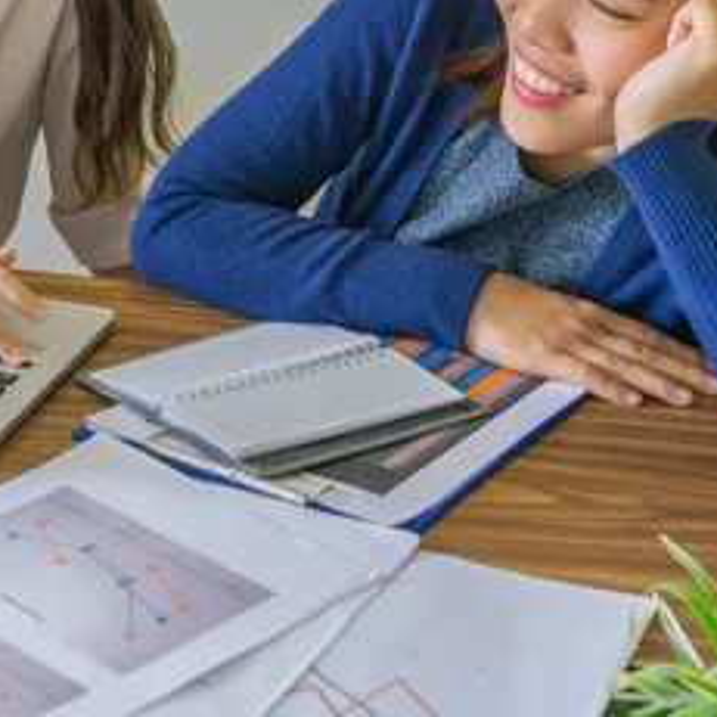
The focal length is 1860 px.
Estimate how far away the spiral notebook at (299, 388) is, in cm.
118.8
